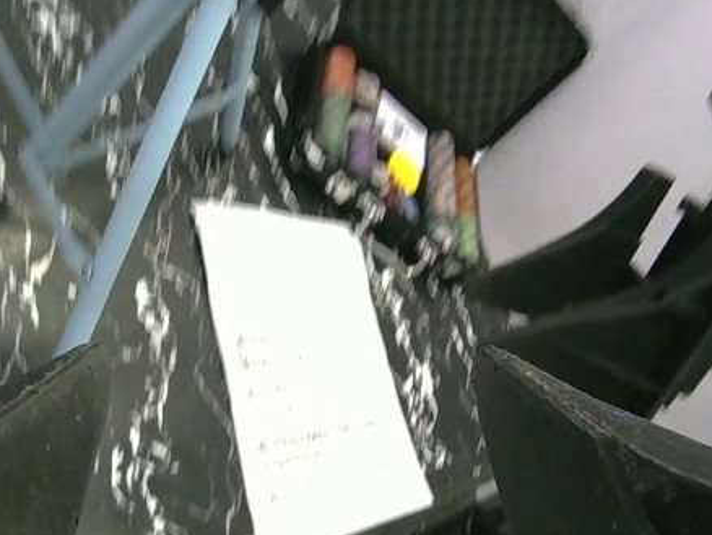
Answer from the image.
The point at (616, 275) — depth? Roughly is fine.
36 cm
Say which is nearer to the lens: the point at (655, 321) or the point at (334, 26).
the point at (655, 321)
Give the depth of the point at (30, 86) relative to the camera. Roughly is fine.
46 cm
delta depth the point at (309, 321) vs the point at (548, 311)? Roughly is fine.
22 cm
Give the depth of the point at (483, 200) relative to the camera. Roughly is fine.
95 cm
